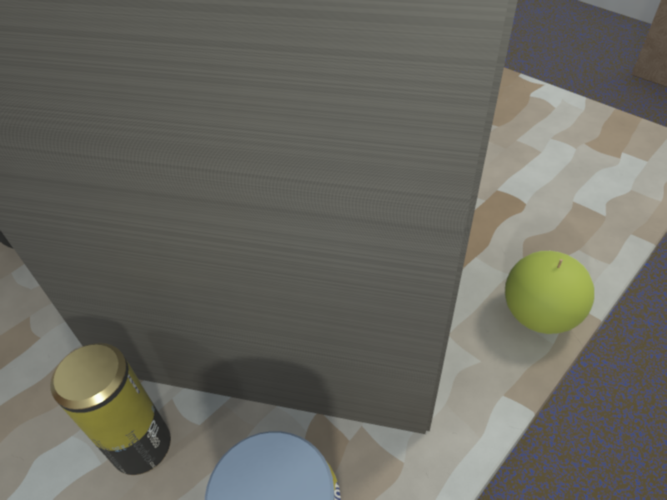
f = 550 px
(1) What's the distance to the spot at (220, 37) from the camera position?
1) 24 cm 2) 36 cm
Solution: 1
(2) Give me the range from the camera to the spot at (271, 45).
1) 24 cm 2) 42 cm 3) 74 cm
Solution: 1
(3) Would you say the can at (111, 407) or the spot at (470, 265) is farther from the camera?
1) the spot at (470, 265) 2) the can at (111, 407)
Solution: 1
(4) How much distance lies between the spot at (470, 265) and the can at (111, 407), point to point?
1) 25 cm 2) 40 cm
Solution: 2
